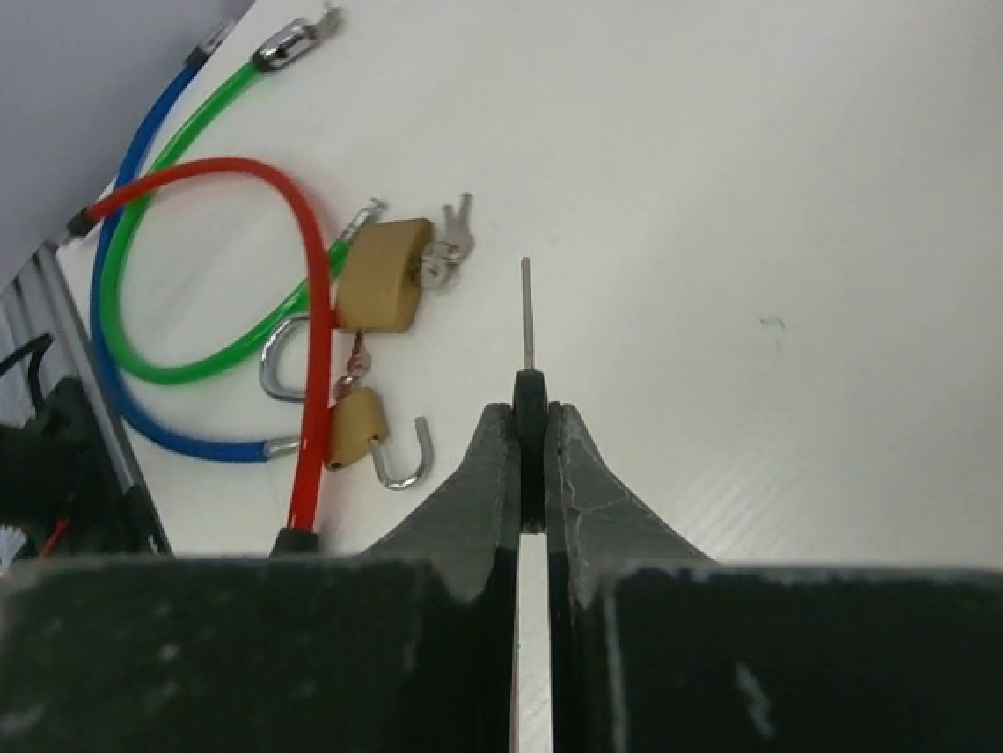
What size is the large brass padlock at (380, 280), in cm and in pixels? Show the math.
Actual size ≈ 6.4 cm
Endpoints: (370, 330), (393, 221)
Size in pixels = √((393 − 370)² + (330 − 221)²) = 111 px
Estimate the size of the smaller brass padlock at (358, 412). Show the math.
Actual size ≈ 3.8 cm
Endpoints: (358, 387), (358, 460)
Size in pixels = 460 − 387 = 73 px
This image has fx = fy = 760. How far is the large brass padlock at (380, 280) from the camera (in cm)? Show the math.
Depth = focal length × actual size / size in pixels = 760 × 6.4 / 111 = 43.8 cm
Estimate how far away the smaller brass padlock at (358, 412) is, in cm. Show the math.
Depth = focal length × actual size / size in pixels = 760 × 3.8 / 73 = 39.6 cm
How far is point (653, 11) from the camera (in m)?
0.414
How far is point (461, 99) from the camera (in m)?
0.472
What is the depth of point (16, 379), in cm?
62.9
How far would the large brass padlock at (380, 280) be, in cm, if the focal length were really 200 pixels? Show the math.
Depth = focal length × actual size / size in pixels = 200 × 6.4 / 111 = 11.5 cm
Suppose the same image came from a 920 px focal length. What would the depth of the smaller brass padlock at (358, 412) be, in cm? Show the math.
Depth = focal length × actual size / size in pixels = 920 × 3.8 / 73 = 47.9 cm
